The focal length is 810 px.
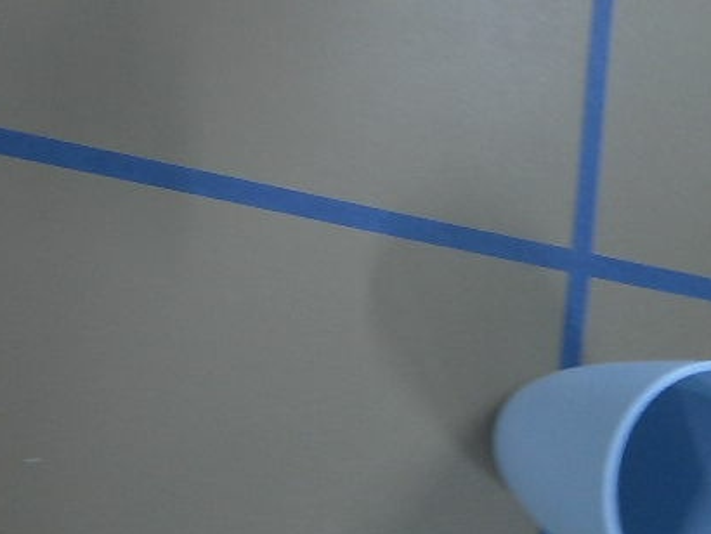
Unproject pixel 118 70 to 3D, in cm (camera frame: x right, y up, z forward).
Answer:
(-9.3, 7.7, 30.8)

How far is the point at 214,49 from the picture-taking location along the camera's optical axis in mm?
318

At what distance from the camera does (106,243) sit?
304 mm

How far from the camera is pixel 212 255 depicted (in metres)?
0.314

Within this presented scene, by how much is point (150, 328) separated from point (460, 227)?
0.133 meters

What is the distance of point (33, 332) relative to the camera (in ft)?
0.973

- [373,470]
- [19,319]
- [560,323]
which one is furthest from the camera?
[560,323]

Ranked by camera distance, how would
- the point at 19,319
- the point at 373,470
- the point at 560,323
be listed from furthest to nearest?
the point at 560,323
the point at 373,470
the point at 19,319

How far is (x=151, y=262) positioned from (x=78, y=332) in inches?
1.46

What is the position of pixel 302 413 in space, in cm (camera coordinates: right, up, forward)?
(-2.1, -5.7, 32.0)

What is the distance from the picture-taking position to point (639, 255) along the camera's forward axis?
1.181ft

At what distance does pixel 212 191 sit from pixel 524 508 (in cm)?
18.1

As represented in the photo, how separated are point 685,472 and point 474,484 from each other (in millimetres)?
79

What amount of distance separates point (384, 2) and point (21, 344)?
0.656 feet

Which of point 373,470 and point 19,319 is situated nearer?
point 19,319

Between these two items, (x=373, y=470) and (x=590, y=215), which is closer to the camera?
(x=373, y=470)

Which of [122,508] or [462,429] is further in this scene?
[462,429]

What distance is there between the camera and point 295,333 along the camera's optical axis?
0.321 meters

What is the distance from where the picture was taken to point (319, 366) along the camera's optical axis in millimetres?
323

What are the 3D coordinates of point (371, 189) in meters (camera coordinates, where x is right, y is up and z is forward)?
(0.007, 0.032, 0.332)

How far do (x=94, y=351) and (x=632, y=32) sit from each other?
27.0 cm

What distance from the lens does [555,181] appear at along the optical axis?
1.155ft

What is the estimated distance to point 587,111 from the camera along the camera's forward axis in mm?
357
